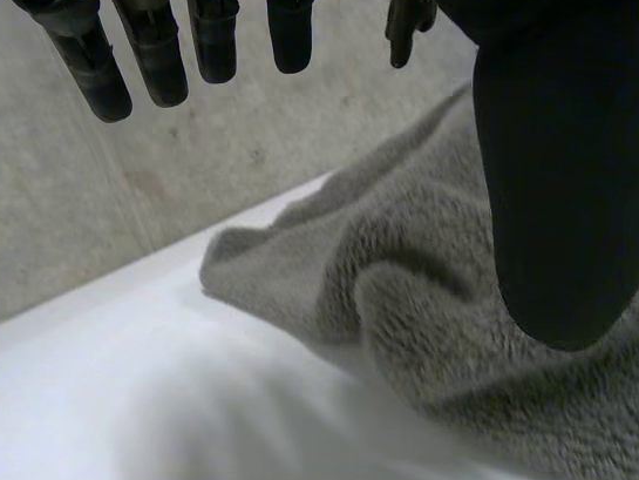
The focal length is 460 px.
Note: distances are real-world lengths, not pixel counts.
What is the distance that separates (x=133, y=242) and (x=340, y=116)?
41.2cm

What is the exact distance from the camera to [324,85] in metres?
0.792

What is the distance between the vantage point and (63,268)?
60.1 centimetres

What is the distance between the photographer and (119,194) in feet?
2.069

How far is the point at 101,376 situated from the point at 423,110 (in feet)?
2.568

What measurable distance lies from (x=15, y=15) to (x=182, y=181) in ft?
0.945

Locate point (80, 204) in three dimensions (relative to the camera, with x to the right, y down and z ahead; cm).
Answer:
(-32.2, -4.7, 60.6)

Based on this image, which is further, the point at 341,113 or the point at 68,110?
the point at 341,113

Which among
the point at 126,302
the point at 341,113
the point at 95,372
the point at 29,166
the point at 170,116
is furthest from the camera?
the point at 341,113

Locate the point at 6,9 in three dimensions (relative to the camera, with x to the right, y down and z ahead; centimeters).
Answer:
(-38.6, -28.4, 54.4)

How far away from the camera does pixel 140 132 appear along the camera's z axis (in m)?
0.638

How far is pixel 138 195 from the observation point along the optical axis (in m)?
0.645

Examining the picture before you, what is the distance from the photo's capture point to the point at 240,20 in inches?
27.70

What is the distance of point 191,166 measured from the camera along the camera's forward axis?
2.236 feet

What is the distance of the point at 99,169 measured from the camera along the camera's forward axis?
2.016 ft

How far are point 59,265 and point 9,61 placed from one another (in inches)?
10.38

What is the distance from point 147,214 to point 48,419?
408 mm

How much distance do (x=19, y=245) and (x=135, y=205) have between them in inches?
6.00

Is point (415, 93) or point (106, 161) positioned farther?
point (415, 93)

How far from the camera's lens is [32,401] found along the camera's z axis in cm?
31.2

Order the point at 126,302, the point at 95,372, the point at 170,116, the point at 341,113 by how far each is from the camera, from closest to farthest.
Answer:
the point at 95,372
the point at 126,302
the point at 170,116
the point at 341,113

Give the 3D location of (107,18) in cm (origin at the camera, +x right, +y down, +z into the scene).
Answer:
(-28.7, -30.0, 60.2)

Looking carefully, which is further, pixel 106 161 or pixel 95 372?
pixel 106 161
